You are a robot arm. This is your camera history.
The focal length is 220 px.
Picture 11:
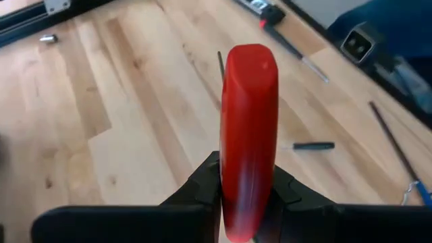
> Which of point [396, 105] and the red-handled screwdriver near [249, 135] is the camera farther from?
That's point [396, 105].
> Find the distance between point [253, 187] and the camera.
60 millimeters, roughly.
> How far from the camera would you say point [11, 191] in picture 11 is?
Roughly 324 millimeters.
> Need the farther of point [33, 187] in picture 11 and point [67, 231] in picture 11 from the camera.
Point [33, 187] in picture 11, by depth.
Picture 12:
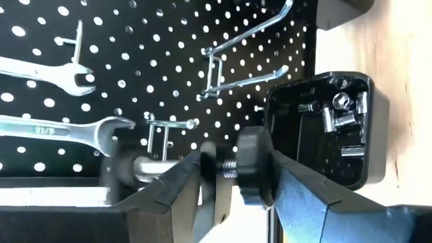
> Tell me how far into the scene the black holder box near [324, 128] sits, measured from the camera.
Close to 229 millimeters.
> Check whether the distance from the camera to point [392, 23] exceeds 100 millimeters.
yes
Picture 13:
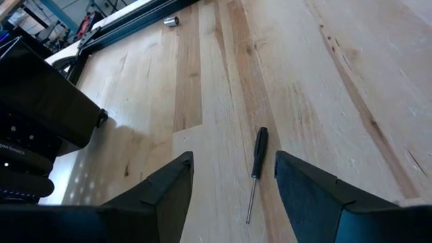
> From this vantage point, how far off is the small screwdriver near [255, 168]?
216 millimeters.
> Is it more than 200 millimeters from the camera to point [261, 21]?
yes
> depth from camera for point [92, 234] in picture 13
The camera is 36 millimeters from point [92, 234] in picture 13.
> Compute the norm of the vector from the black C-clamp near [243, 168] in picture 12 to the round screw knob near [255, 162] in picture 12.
Estimated: 5 millimeters.
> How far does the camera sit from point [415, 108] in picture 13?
Close to 190 millimeters.
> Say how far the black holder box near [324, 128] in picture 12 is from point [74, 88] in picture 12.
That's roughly 231 millimeters.
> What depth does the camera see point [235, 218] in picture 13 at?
Close to 203 millimeters.
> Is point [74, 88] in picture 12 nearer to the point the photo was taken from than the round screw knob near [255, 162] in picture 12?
no
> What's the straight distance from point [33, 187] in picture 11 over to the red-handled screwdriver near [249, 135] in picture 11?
Best guess: 402 millimeters.
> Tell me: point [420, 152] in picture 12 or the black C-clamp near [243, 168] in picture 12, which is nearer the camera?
The black C-clamp near [243, 168] in picture 12 is in front.
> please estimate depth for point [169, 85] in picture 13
Depth: 353 millimeters.
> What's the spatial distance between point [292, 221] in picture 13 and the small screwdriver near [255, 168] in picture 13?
Roughly 128 millimeters in a straight line.
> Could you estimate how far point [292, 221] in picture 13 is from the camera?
Around 88 millimeters.
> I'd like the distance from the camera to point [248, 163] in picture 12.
Somewhere near 91 millimeters.
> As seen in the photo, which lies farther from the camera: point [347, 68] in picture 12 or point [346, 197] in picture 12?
Point [347, 68] in picture 12 is farther.
